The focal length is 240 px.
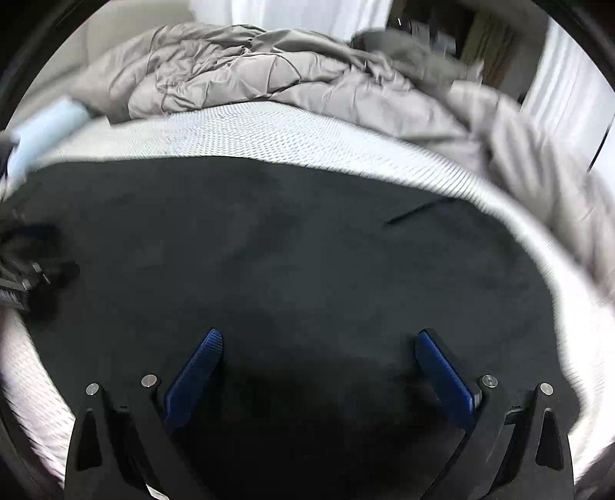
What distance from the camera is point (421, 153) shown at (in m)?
0.410

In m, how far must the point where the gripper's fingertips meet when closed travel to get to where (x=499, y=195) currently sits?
0.499

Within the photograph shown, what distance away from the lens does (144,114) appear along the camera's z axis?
0.398 metres

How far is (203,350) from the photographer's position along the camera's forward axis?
0.306ft

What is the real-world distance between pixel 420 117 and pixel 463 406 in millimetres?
528

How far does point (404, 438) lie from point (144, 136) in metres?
0.571

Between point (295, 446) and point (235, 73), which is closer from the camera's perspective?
point (295, 446)

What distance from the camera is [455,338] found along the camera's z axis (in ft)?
0.435

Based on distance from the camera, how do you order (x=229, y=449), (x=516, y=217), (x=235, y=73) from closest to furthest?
(x=229, y=449), (x=516, y=217), (x=235, y=73)

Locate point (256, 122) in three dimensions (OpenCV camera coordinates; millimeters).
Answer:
(-112, -275, 387)

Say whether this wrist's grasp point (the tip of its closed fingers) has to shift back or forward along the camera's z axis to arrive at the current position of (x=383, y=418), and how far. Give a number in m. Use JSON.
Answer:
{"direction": "back", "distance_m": 0.028}

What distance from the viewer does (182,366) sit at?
0.254 ft

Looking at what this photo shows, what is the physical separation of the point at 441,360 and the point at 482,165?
0.508 meters

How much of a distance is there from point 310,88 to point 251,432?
24.58 inches

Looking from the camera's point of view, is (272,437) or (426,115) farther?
(426,115)

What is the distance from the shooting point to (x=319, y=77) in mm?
459

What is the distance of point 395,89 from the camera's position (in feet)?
1.389

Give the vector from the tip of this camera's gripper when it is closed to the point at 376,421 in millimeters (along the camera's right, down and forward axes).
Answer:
(30, 43, -29)

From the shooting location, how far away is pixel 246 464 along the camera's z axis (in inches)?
3.14

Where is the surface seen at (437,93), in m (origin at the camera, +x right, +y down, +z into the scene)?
(0.288, -0.409, 0.397)

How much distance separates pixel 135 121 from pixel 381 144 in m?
0.597

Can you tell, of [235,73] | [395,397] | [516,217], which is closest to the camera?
[395,397]

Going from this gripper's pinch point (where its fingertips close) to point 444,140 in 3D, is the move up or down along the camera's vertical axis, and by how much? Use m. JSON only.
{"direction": "up", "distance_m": 0.304}

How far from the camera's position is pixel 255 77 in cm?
45.0

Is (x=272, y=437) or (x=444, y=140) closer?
(x=272, y=437)

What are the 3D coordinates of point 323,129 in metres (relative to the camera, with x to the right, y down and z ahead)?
(0.014, -0.253, 0.389)
